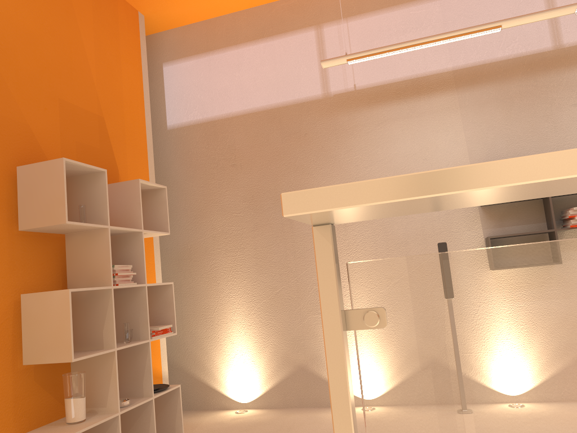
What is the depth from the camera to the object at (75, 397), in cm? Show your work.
Edge pixels: (73, 372), (75, 423)
True size across the line of sight: about 31.0 cm
Apparent size = sqrt((75 - 73)^2 + (423 - 372)^2) = 51 px
Focal length: about 500 px
Distance = focal length * true size / apparent size = 500 * 31.0 / 51 = 303.9 cm
